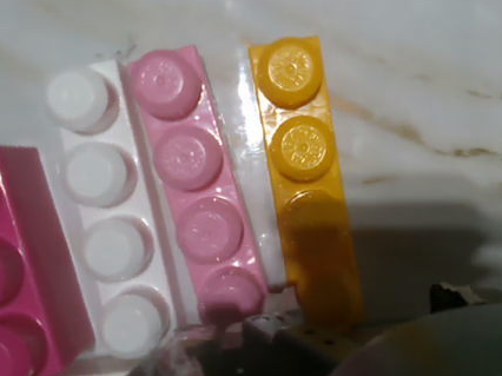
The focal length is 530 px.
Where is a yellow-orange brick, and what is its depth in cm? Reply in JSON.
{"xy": [308, 176], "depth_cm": 21.8}
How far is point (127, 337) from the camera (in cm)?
21.6
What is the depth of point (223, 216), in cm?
21.8
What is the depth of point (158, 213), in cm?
23.7
